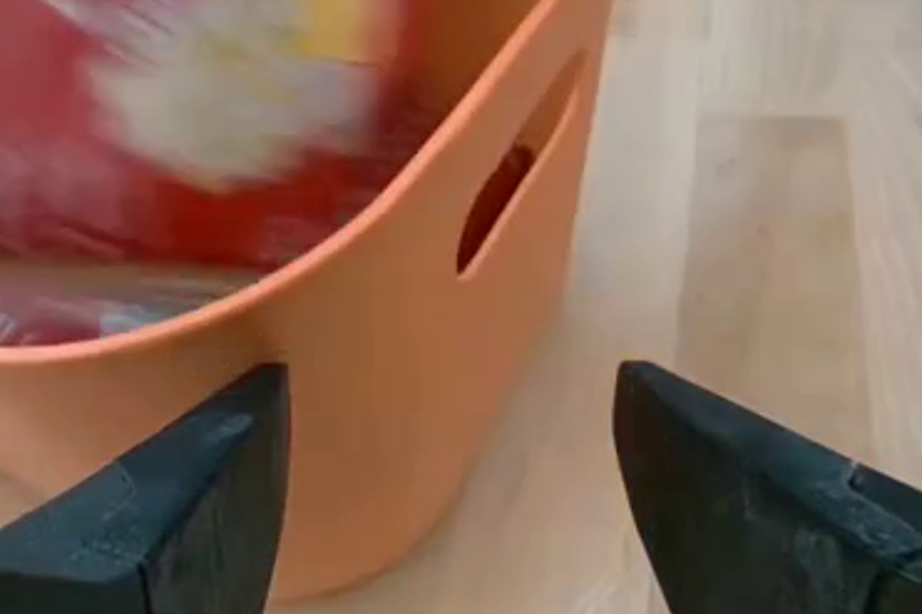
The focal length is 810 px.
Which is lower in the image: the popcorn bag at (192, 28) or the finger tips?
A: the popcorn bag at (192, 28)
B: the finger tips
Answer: B
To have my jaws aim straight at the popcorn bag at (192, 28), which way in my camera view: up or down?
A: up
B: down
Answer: A
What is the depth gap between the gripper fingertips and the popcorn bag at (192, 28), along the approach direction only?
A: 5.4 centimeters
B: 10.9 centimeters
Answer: B
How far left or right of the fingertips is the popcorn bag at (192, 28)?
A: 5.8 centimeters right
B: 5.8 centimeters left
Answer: B
